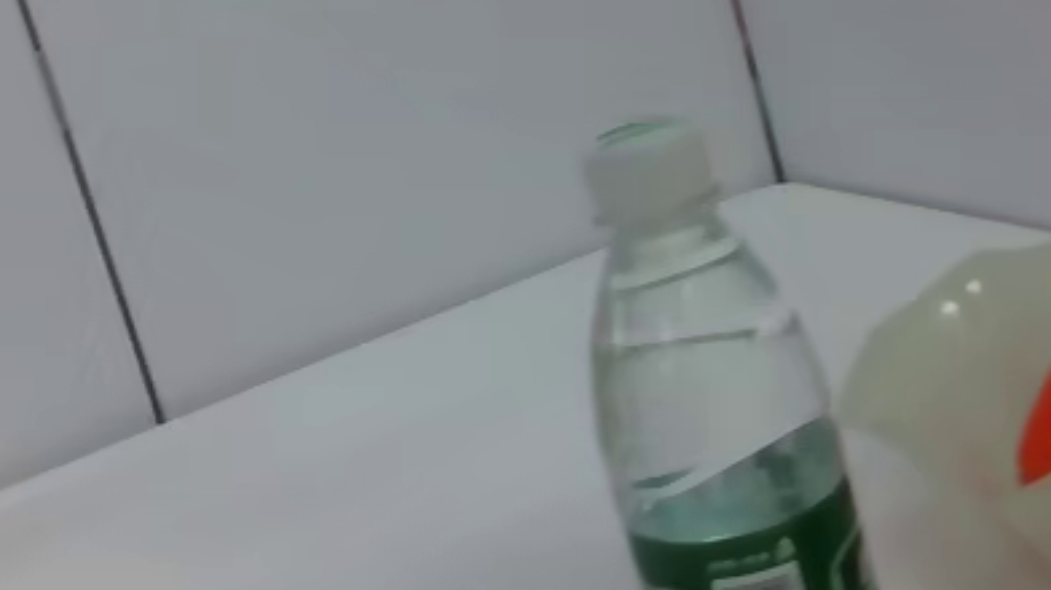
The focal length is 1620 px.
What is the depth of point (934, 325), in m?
0.577
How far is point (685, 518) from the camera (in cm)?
40.0
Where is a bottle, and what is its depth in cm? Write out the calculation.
Location: (722, 449)
Edges: (606, 463), (827, 408)
Size in pixels = √((827 − 606)² + (463 − 408)²) = 228 px
Physical size ≈ 5.7 cm
Depth = focal length × physical size ÷ size in pixels = 1620 × 5.7 ÷ 228 = 40.5 cm
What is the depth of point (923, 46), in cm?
84.4
